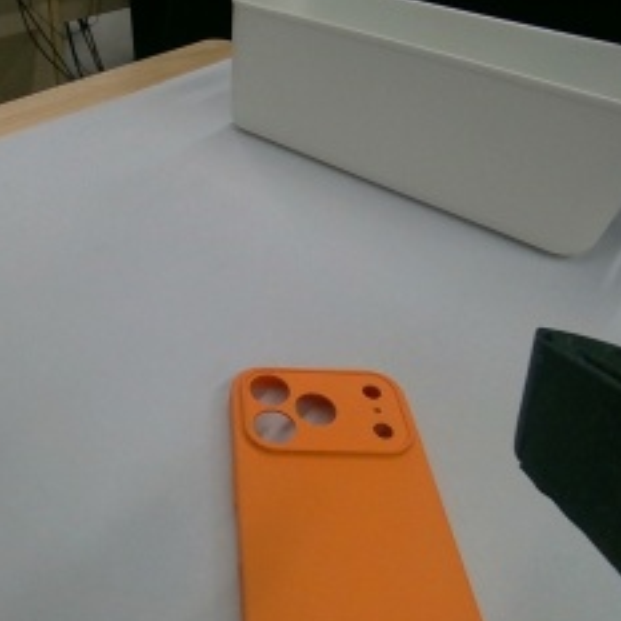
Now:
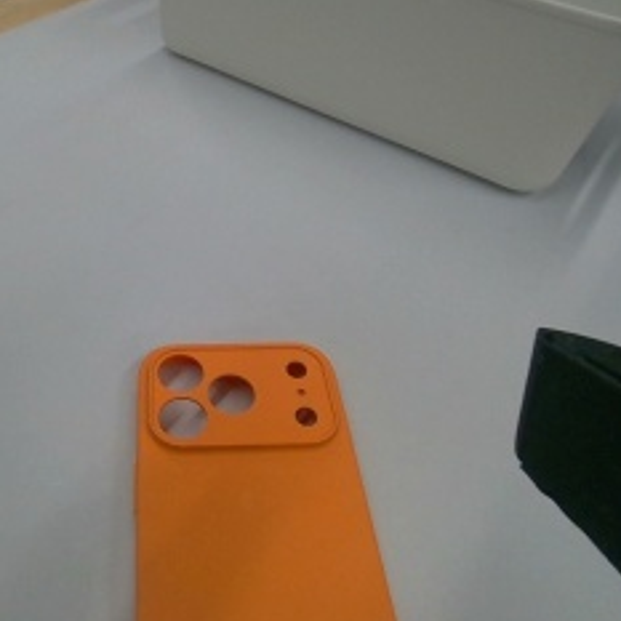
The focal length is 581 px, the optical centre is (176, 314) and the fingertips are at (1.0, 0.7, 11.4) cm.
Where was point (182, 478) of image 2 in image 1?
[276, 476]
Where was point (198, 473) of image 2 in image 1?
[290, 472]
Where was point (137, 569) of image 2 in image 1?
[240, 550]
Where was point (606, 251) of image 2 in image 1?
out of view
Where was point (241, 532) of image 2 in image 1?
[332, 524]
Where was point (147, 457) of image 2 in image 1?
[244, 457]
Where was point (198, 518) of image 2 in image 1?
[293, 510]
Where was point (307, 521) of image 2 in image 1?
[391, 518]
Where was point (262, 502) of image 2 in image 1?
[349, 500]
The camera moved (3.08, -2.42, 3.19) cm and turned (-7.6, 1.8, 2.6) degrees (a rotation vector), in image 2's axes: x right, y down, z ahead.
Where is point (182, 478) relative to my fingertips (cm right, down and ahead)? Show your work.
In image 1: (276, 476)
Lens distortion: small
Without the rotation = (276, 476) rotated by (7.6, -1.8, -2.6) degrees = (260, 391)
Parallax in y = 391 − 478 = -87 px
Pixels from centre = 391 − 314 = 77 px
Depth = (focal length × move down − pixels from centre × move ahead) ÷ parallax = (581 × (-2.42) − 77 × 3.19) ÷ (-87) = (-1406.02 − 245.63) ÷ (-87) = -1651.65 ÷ (-87) = 19.0 cm
Right of the camera = (x − centre x) × depth ÷ focal length = (182 − 176) × 19.0 ÷ 581 = 0.2 cm
Down from the camera = (y − centre y) × depth ÷ focal length = (478 − 314) × 19.0 ÷ 581 = 5.4 cm
Offset = (right, down, depth) − fingertips = (0.2, 5.4, 19.0) − (1.0, 0.7, 11.4) = (-0.8, 4.7, 7.6) cm
Between the fingers? no
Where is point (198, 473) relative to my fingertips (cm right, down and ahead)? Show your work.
In image 1: (290, 472)
Lens distortion: small
Without the rotation = (290, 472) rotated by (7.6, -1.8, -2.6) degrees = (274, 386)
Parallax in y = 386 − 473 = -87 px
Pixels from centre = 386 − 314 = 72 px
Depth = (focal length × move down − pixels from centre × move ahead) ÷ parallax = (581 × (-2.42) − 72 × 3.19) ÷ (-87) = (-1406.02 − 229.68) ÷ (-87) = -1635.7 ÷ (-87) = 18.8 cm
Right of the camera = (x − centre x) × depth ÷ focal length = (198 − 176) × 18.8 ÷ 581 = 0.7 cm
Down from the camera = (y − centre y) × depth ÷ focal length = (473 − 314) × 18.8 ÷ 581 = 5.1 cm
Offset = (right, down, depth) − fingertips = (0.7, 5.1, 18.8) − (1.0, 0.7, 11.4) = (-0.3, 4.4, 7.4) cm
Between the fingers? no
